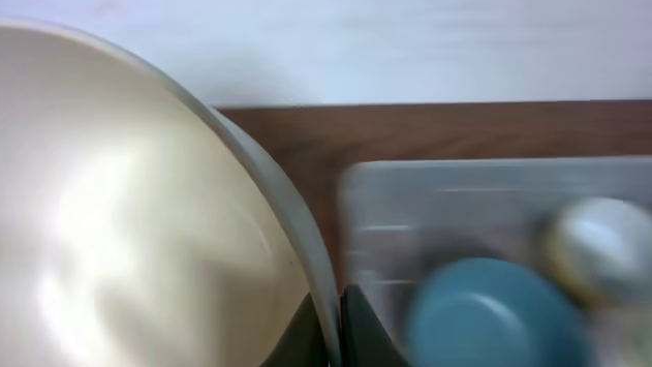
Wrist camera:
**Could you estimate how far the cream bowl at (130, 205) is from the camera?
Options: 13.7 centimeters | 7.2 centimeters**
13.7 centimeters

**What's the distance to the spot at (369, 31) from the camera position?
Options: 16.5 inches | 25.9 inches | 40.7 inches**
16.5 inches

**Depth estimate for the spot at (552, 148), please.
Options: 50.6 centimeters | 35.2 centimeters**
50.6 centimeters

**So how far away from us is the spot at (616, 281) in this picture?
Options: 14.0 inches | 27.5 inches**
14.0 inches

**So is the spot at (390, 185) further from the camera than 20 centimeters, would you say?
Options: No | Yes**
Yes

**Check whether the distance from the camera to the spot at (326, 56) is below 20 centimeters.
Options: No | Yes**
No

